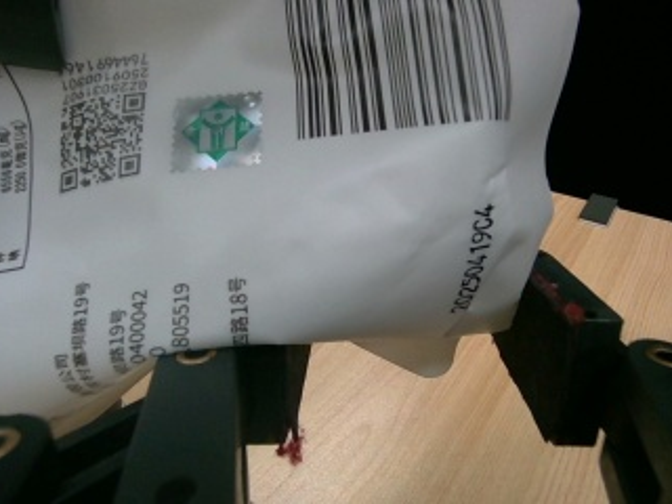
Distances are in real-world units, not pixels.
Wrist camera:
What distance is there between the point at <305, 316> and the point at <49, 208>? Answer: ~1.6 inches.
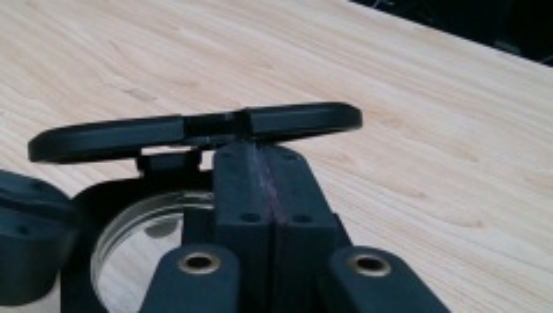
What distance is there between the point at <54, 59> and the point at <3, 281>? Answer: ~12.3 inches.
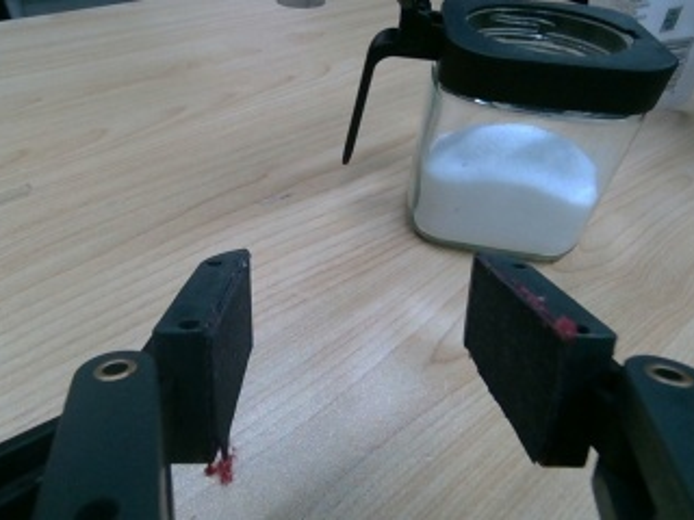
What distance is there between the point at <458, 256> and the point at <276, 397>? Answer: ~3.9 inches.
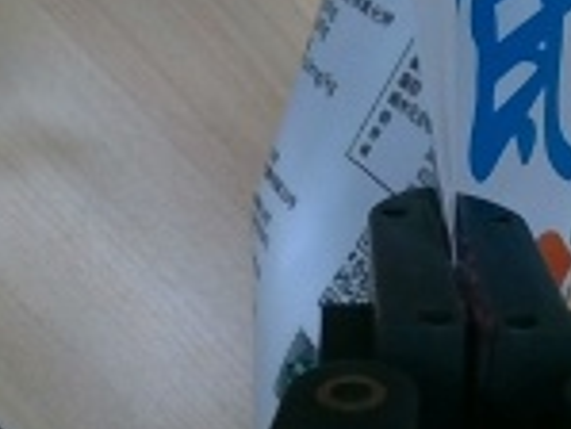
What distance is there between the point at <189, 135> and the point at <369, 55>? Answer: ~4.9 inches.
